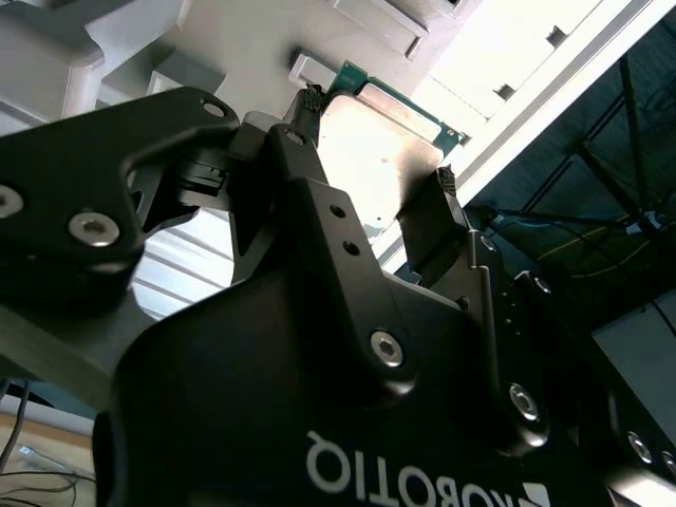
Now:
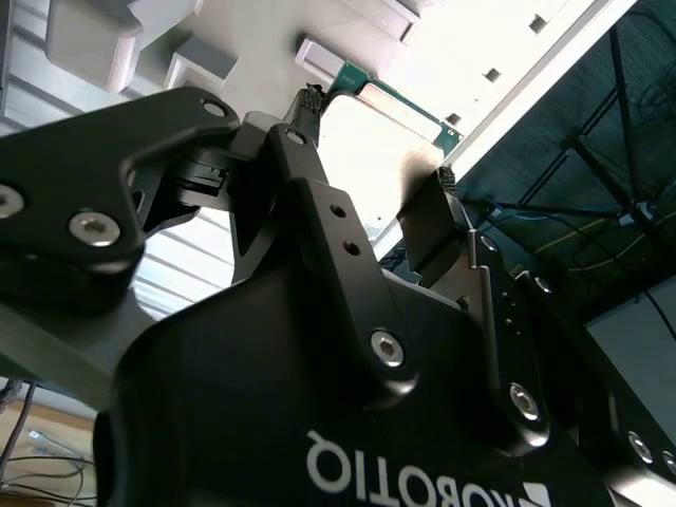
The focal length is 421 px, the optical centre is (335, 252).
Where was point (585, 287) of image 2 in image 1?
[589, 294]
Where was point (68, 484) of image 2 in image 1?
[60, 498]
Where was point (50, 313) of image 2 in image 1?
on the gripper
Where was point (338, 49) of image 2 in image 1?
[336, 62]
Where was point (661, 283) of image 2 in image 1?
[668, 293]
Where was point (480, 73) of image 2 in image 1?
[491, 90]
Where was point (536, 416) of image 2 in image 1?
on the gripper
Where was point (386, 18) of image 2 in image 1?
[389, 31]
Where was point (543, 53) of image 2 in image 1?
[561, 69]
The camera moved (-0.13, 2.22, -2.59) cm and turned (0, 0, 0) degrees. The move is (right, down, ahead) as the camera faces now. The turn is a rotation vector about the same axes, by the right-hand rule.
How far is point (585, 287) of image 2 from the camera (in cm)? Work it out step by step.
Match in image 1: (589, 294)
Lens distortion: small
Corrected for the turn = (589, 294) rotated by (0, 0, 0) degrees = (589, 294)
Disparity in y = 294 - 287 = 7 px, too small to triangulate
Depth by eye ≈ 156.4 cm
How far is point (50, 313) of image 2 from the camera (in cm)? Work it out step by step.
Match in image 1: it moves with the camera, so can't triangulate
Depth by eye ≈ 6.4 cm
